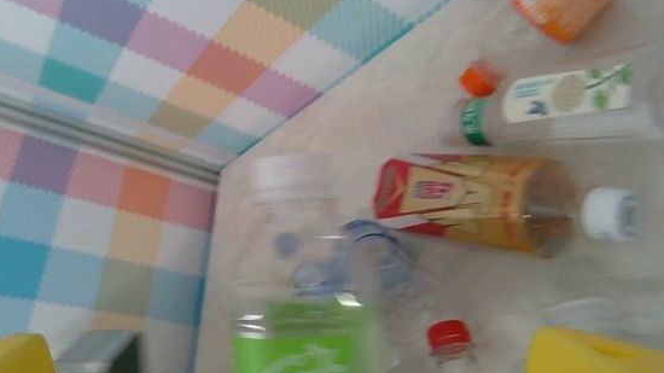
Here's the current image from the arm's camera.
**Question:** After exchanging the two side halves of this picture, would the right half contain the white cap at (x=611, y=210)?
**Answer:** No.

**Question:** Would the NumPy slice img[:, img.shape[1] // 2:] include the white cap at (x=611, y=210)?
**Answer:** Yes.

